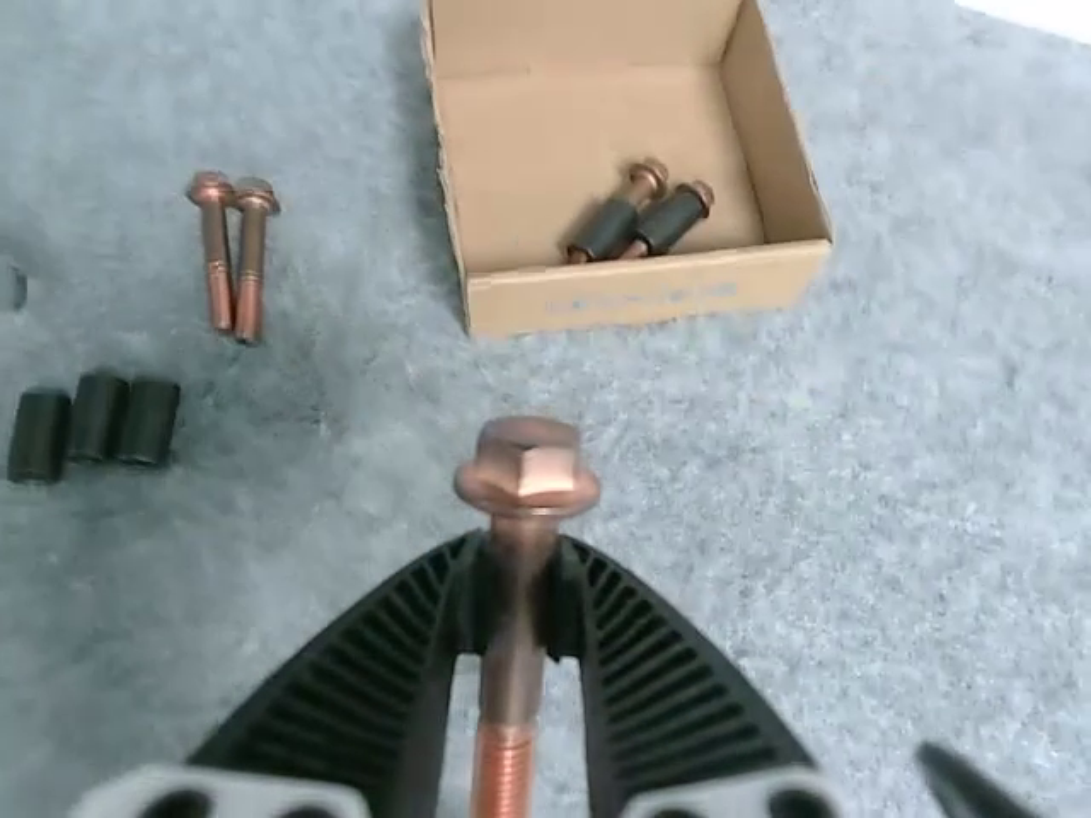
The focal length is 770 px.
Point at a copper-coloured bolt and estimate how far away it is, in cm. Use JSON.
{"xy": [210, 191], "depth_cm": 33.9}
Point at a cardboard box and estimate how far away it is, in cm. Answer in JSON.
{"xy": [554, 92], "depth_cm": 38.7}
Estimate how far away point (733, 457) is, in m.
0.33
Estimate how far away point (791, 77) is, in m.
0.41
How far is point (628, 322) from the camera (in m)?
0.35
